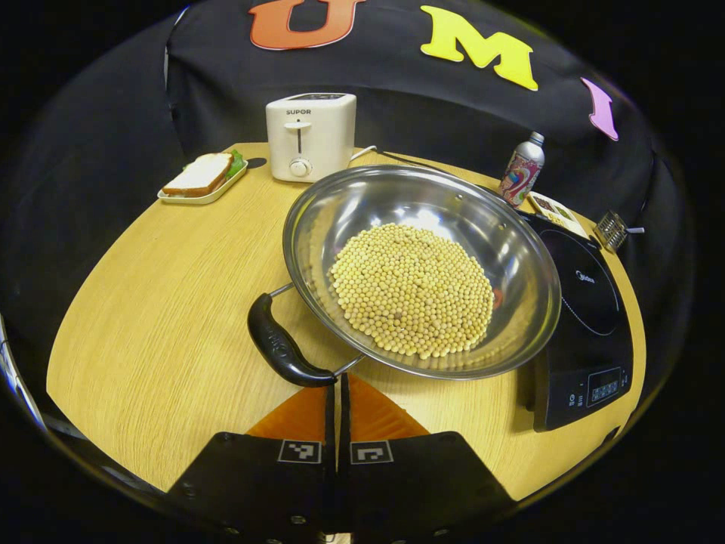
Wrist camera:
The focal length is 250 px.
### In this picture, how far from the camera is the soybeans located at (413,289)? [cm] No need to be exact.
23 cm

### Which of the point at (325,231) and the point at (537,313) is the camera farther from?
the point at (325,231)

### If you stretched a string from the table located at (150,332) straight to the soybeans located at (413,289), how long would it be? [cm] No need to be exact.
27 cm

### Camera distance of the table located at (150,332)? [cm] No need to be exact.
17 cm

### What is the depth value of the point at (166,253)? [cm] No need to be exact.
23 cm

### What's the z-distance of the point at (298,149) from the camera? [cm] No need to be exact.
29 cm

### From where this photo was taken, how far away is the point at (503,308)? [cm] No need to be exact.
21 cm

### Give me the depth of the point at (179,295). [cm] No need to be exact.
20 cm

